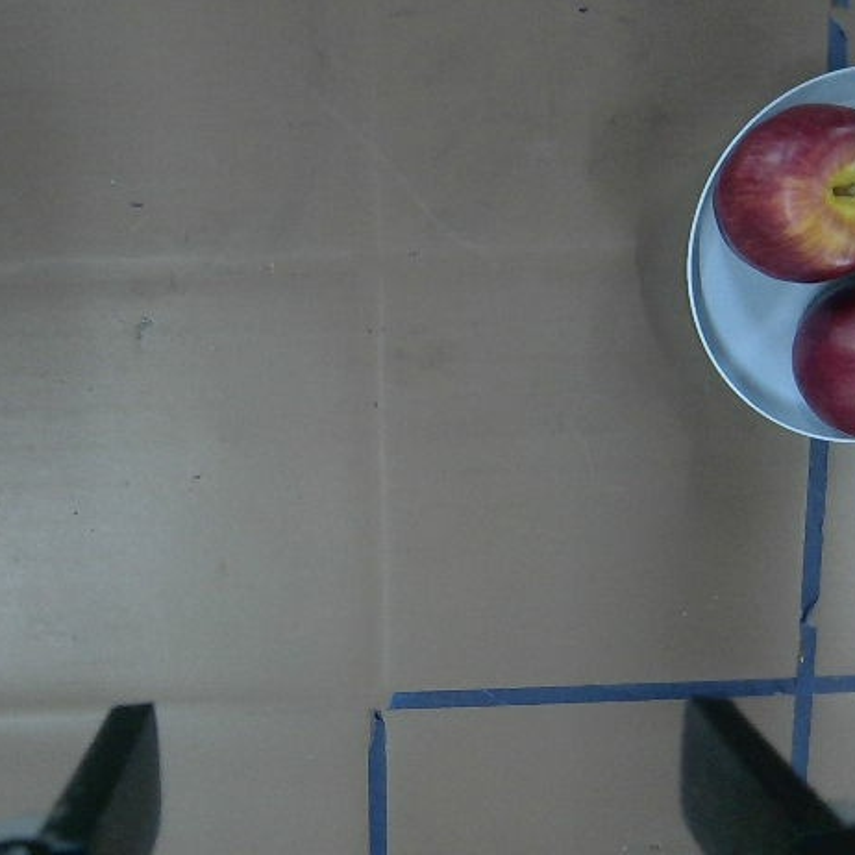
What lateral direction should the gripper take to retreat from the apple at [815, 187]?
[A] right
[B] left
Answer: B
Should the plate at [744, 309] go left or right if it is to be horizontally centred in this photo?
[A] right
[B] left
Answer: B
